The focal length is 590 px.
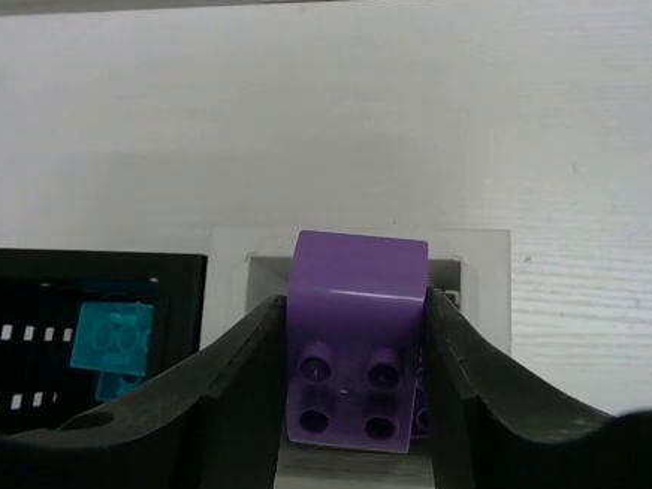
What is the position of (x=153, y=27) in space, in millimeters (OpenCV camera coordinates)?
(-115, -145, 400)

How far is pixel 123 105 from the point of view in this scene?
1.291ft

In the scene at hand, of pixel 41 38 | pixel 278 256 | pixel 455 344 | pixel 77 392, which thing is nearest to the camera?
pixel 455 344

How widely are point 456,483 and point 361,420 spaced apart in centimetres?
6.5

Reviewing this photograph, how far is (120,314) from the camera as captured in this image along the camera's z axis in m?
0.273

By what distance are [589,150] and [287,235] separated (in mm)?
201

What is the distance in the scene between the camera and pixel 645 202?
30.8 centimetres

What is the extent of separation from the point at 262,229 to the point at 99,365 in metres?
0.115

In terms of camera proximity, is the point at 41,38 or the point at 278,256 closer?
the point at 278,256

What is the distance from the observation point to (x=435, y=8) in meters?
0.358

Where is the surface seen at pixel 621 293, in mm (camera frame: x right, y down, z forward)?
(157, 26, 303)

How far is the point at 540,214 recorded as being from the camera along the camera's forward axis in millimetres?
320

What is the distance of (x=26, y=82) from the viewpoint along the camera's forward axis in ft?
1.360

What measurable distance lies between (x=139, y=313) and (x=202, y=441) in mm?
206

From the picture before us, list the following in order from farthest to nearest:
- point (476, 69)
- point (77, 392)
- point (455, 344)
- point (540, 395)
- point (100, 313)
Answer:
point (476, 69) > point (77, 392) > point (100, 313) > point (455, 344) > point (540, 395)

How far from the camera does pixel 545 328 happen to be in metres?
0.309

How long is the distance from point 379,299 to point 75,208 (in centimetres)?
30.8

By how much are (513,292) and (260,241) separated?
0.537ft

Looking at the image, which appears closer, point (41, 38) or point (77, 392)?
point (77, 392)

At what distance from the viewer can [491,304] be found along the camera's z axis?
0.194m

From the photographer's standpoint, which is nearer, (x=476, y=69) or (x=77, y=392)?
(x=77, y=392)

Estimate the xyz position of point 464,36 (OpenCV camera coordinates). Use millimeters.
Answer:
(84, -127, 350)

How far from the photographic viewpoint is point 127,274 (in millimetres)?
224
